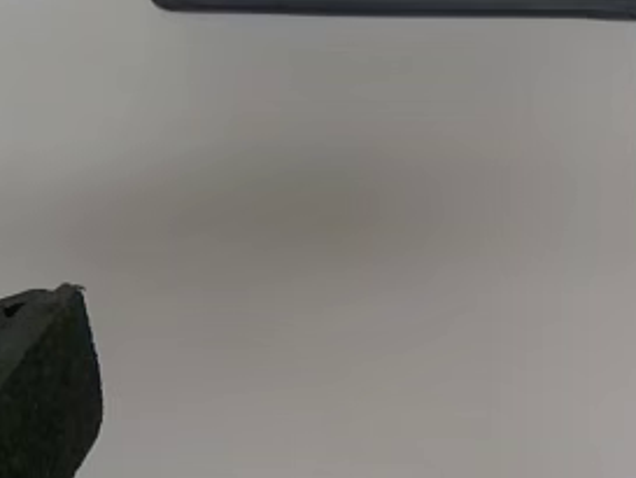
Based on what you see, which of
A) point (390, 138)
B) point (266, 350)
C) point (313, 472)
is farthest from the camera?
point (390, 138)

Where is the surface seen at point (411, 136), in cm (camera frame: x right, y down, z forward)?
(5.2, -5.6, 50.2)

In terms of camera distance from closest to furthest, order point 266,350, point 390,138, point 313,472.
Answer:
point 313,472 < point 266,350 < point 390,138

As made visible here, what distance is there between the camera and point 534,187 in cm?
47.8

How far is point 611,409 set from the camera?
422 mm

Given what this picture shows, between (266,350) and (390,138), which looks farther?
(390,138)

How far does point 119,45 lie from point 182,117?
0.214 ft

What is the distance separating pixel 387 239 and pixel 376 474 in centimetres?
12.1

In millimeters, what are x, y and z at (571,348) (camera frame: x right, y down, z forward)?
(125, 54, 438)

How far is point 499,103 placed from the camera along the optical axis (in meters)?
0.503

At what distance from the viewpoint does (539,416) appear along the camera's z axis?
0.426 m

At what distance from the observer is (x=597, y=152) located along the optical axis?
482mm

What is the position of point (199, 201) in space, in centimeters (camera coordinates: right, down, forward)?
(-6.1, -2.0, 50.3)

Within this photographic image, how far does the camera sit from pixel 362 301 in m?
0.464

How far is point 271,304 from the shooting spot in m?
0.471

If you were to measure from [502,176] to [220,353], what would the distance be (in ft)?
0.564

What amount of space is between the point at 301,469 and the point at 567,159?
8.35 inches

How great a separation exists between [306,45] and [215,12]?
6.0 centimetres

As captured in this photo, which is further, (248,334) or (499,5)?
(499,5)

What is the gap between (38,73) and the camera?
0.554 m

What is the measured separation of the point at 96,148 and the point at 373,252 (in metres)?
0.166

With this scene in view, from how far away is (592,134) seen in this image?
487 mm
